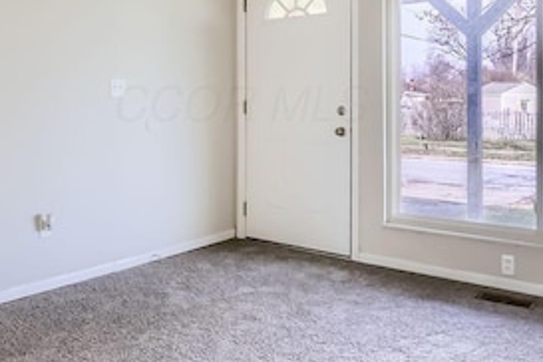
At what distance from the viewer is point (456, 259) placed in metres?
3.81

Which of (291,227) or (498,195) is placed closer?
(498,195)

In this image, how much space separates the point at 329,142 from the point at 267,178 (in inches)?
24.2

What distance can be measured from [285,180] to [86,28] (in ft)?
5.95

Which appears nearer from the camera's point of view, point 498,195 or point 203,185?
point 498,195

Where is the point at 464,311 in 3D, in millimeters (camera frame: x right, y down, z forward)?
(976, 645, 3262)

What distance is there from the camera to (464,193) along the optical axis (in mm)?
3792

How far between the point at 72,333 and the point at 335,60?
2.42m

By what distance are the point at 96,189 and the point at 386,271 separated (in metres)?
1.89

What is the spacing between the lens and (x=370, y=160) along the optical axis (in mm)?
4090

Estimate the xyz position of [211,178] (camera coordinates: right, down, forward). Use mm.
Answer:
(-455, -37, 4572)

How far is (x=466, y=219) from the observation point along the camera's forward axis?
12.4 ft

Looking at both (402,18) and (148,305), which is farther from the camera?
(402,18)

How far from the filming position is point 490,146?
365 centimetres

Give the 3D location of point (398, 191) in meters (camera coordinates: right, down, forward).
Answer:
(0.82, 0.05, 4.05)

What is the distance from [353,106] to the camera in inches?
162

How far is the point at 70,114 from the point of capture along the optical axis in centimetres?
352

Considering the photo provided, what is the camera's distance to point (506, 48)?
11.5ft

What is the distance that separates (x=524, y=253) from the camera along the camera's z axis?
140 inches

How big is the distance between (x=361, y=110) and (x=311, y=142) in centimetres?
46

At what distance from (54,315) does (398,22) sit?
2.70 meters
